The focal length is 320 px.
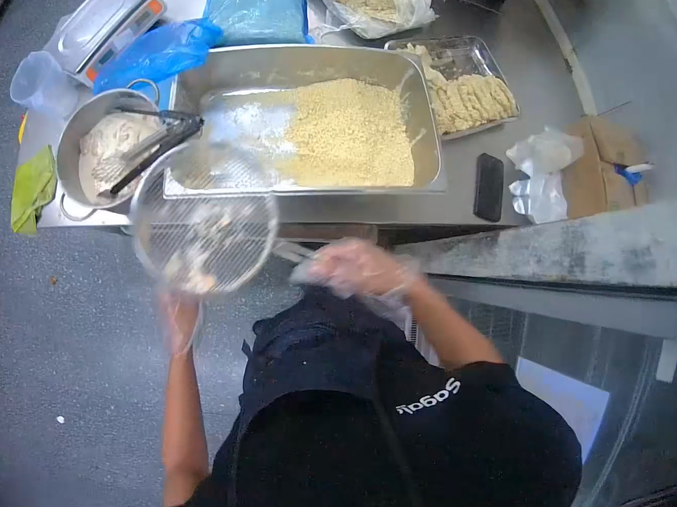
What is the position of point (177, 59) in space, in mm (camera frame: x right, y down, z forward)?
(-279, -364, 445)

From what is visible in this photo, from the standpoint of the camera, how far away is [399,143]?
651mm

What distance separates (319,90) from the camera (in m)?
0.64

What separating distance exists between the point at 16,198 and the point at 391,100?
97.6 cm

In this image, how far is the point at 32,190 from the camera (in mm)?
484

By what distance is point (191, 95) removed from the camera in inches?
21.76

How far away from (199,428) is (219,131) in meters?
0.59

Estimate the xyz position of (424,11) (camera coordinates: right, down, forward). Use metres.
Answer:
(0.273, -0.622, 0.629)

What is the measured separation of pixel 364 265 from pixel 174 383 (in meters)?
0.34

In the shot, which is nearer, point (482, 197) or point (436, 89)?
point (436, 89)

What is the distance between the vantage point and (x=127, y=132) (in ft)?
1.60

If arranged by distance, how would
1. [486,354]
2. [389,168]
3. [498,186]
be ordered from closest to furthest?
1. [486,354]
2. [389,168]
3. [498,186]

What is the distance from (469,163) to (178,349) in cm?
76.5

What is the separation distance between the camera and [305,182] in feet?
2.13

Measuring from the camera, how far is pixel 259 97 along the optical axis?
24.93 inches

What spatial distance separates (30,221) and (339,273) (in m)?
0.75

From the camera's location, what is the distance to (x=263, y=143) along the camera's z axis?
634 millimetres

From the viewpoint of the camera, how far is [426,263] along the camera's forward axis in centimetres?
111.9

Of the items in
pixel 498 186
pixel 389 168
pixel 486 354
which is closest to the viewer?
pixel 486 354

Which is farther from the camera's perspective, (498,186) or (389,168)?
(498,186)

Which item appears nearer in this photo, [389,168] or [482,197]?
[389,168]

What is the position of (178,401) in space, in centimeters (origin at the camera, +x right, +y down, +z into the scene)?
(-23.5, 23.8, 40.5)

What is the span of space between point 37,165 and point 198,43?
52.1 centimetres
